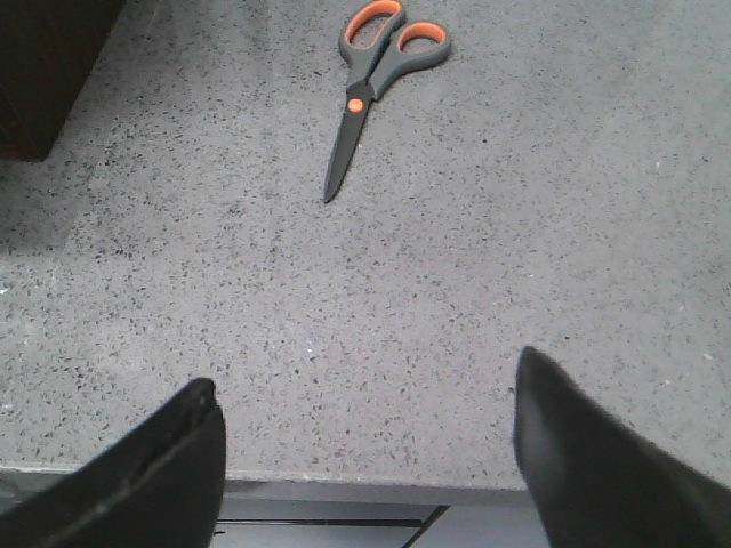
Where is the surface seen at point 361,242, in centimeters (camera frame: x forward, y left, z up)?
(31.5, 0.0, 1.0)

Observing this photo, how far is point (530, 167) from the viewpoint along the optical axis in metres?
0.359

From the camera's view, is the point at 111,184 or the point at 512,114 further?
the point at 512,114

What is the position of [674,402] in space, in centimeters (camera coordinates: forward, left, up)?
(27.7, -15.3, -6.9)

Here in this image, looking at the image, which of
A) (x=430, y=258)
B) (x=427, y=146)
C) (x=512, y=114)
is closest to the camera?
(x=430, y=258)

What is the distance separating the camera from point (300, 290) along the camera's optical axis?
295 mm

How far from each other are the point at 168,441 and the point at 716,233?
1.158 feet

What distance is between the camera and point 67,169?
32.5 centimetres

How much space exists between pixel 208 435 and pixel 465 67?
0.368 m

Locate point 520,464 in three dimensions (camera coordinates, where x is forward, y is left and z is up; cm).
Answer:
(11.5, -3.2, -4.1)

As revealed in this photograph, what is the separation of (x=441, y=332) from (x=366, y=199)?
95 mm

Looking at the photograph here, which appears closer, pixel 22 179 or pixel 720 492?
pixel 720 492

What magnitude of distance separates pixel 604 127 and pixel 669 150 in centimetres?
4.4

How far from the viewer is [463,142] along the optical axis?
1.205 ft

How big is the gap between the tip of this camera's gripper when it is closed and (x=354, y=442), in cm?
14.6

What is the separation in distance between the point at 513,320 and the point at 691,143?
20.2cm

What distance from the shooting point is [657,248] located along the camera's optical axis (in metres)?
0.330

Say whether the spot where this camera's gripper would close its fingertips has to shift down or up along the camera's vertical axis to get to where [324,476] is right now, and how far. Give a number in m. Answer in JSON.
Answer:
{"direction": "down", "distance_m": 0.061}

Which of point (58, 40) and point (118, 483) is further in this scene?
point (58, 40)

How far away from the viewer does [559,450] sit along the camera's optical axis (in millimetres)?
95

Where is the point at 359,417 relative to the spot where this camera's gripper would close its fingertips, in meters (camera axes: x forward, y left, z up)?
(0.143, 0.004, -0.040)

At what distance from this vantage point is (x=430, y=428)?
10.22 inches

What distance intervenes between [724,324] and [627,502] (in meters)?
0.282

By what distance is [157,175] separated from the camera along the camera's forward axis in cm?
32.9

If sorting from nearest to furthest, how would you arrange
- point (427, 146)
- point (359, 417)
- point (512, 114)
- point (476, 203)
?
1. point (359, 417)
2. point (476, 203)
3. point (427, 146)
4. point (512, 114)

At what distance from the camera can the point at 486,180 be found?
1.147 feet

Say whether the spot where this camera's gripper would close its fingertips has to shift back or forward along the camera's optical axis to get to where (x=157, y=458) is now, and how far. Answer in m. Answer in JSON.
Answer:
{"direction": "back", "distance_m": 0.033}
